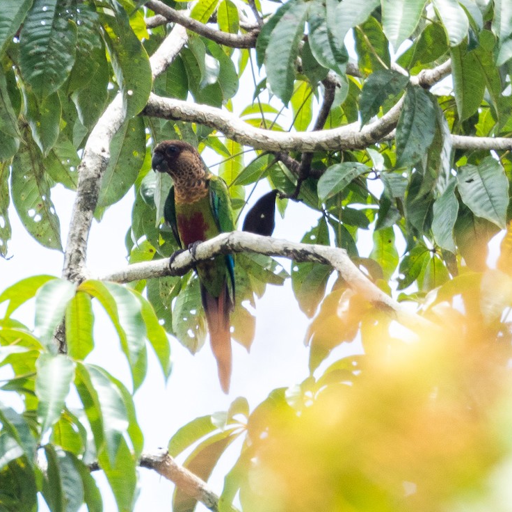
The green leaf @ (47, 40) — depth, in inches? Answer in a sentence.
Along the camera's viewing axis, the green leaf @ (47, 40) is 42.3 in out.
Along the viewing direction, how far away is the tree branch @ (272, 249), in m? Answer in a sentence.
From the viewpoint of this photo, the tree branch @ (272, 249) is 1.134 m away.
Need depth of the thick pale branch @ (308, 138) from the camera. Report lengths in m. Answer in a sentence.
Measured from the camera, the thick pale branch @ (308, 138) is 1.258 m away.
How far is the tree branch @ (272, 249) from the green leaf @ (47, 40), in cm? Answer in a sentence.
The tree branch @ (272, 249) and the green leaf @ (47, 40) are 28.7 cm apart.
